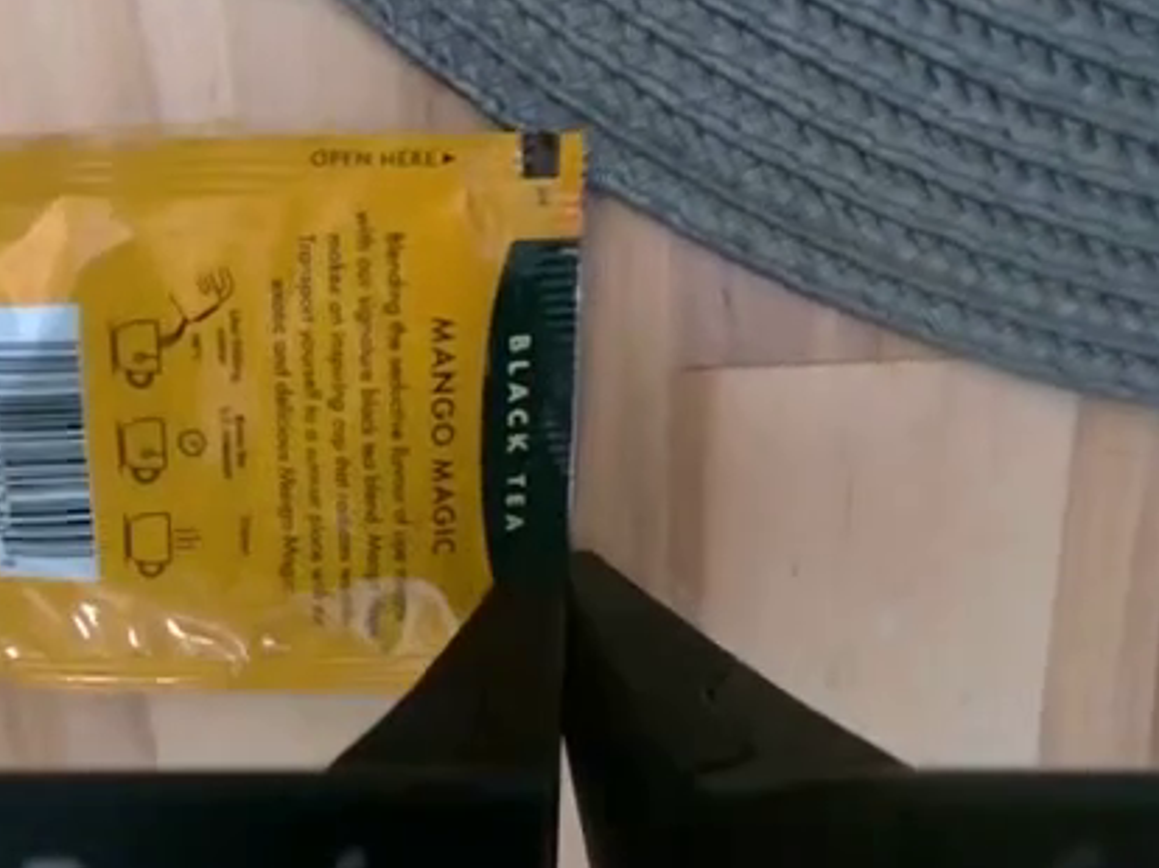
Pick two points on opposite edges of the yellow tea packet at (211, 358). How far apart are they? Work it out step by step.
True span: about 6.0 cm
Edge pixels: (211, 135), (211, 687)
Apparent span = 687 - 135 = 552 px
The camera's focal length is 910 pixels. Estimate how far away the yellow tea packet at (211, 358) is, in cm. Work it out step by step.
Depth = focal length * true span / apparent span = 910 * 6.0 / 552 = 9.9 cm
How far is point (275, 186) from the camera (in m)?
0.09
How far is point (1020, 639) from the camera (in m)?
0.10
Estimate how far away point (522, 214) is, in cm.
9.1
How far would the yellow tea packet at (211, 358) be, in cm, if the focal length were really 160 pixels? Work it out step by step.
Depth = focal length * true span / apparent span = 160 * 6.0 / 552 = 1.7 cm
